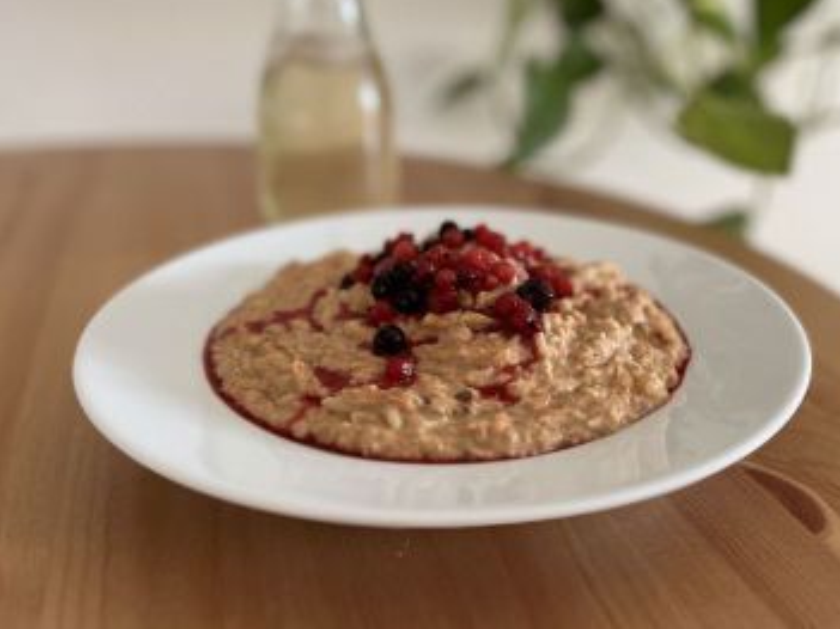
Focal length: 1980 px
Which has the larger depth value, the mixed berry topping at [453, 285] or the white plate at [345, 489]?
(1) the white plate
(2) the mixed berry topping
(2)
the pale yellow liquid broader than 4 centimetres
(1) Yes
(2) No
(1)
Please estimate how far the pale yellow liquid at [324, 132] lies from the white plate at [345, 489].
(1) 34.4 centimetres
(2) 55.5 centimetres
(1)
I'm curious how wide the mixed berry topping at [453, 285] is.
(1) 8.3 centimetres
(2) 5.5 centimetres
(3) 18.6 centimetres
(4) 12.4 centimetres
(1)
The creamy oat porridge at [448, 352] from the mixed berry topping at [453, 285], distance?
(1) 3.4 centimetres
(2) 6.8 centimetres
(1)
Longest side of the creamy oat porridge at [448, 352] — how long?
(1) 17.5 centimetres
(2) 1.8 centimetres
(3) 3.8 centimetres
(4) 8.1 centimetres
(1)
